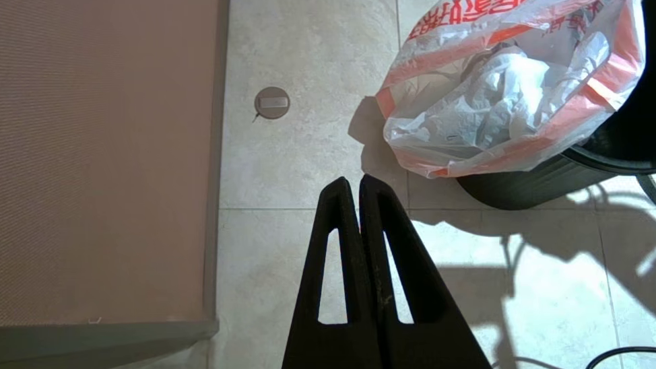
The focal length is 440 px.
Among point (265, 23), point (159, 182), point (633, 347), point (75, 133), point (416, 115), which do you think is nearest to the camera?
point (75, 133)

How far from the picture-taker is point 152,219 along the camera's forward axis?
437 mm

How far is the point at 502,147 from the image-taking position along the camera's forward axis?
0.448m

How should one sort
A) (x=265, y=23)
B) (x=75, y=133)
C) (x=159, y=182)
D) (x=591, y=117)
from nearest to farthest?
(x=75, y=133), (x=591, y=117), (x=159, y=182), (x=265, y=23)

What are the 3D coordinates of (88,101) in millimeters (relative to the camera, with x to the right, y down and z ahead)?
(-174, -60, 319)

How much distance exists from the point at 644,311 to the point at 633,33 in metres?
0.499

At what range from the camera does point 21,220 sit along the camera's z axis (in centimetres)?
24.3

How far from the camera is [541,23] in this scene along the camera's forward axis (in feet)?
1.452

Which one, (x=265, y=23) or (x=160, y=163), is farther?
(x=265, y=23)

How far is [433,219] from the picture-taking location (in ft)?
2.346

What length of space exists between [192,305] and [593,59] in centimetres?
50.7

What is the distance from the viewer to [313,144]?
742 millimetres

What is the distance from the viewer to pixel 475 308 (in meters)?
0.675

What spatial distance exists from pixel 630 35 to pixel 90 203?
0.454 metres

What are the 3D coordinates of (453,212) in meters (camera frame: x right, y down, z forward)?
(0.201, 0.046, 0.720)

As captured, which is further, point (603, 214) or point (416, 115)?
point (603, 214)

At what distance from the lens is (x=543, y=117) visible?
1.350ft

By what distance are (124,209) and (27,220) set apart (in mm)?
125

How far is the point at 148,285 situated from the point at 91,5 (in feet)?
0.809

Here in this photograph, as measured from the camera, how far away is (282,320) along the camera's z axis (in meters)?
0.664

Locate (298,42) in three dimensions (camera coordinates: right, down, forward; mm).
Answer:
(-53, -250, 797)

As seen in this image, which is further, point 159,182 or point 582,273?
point 582,273

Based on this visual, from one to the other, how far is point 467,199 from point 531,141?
31.2cm
